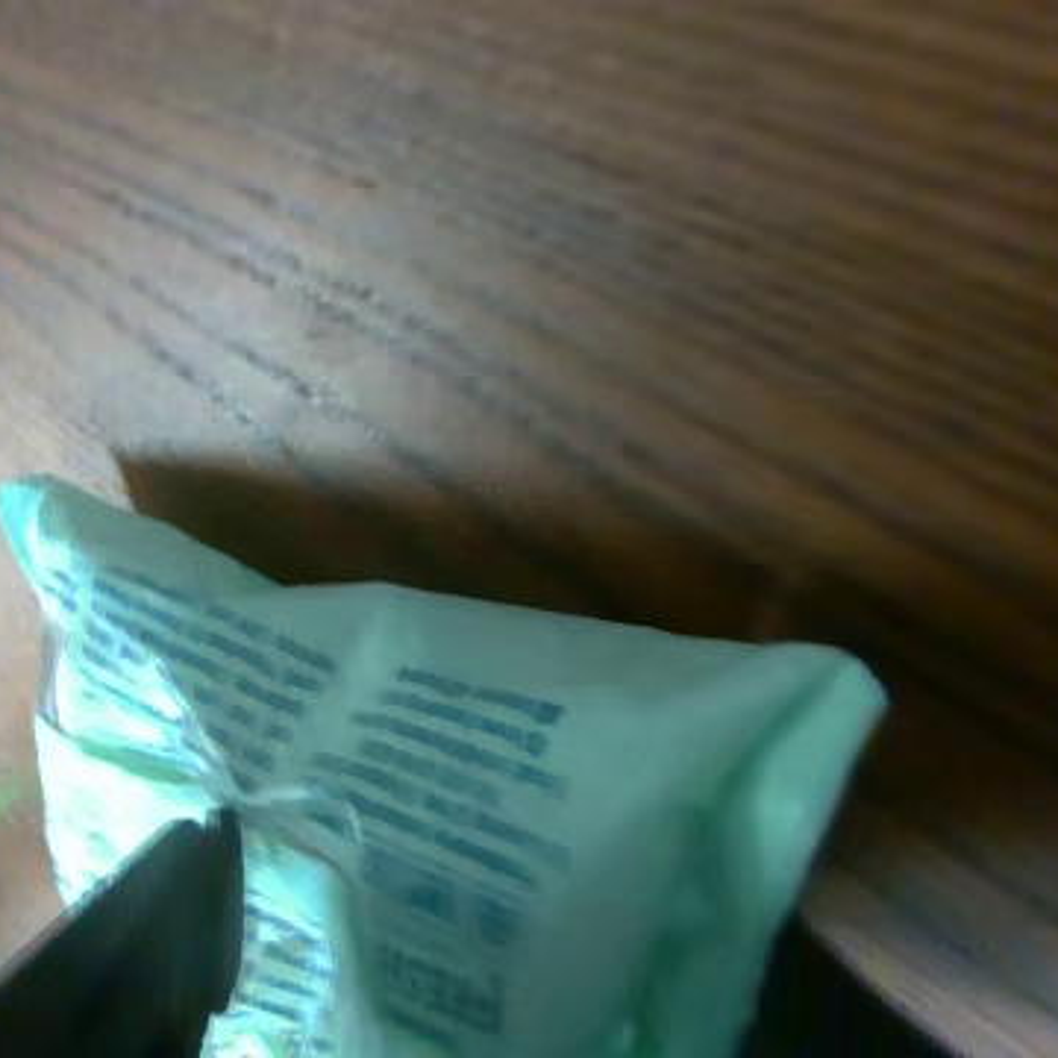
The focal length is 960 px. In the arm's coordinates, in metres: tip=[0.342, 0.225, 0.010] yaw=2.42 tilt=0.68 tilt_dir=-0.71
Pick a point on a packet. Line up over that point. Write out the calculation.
Packet: pixel (530, 789)
Where the gripper would land: (424, 876)
Offset right in the picture ~ 0.015 m
Offset up in the picture ~ 0.022 m
Picture right, in the arm's axes = (cos(yaw), sin(yaw)) = (cos(2.42), sin(2.42)) = (-0.751, 0.661)
Picture up, in the arm's axes = (-sin(yaw), cos(yaw)) = (-0.661, -0.751)
Move = offset right * picture right + offset up * picture up = 0.015 * (-0.751, 0.661) + 0.022 * (-0.661, -0.751) = (-0.026, -0.007) m
Goal = tip + move = (0.342, 0.225) + (-0.026, -0.007) = (0.316, 0.218) m
Length of the move = sqrt((-0.026)**2 + (-0.007)**2) = 0.027 m
Lined up to begin with (within 0.02 m)? 0.027 >= 0.02, so no
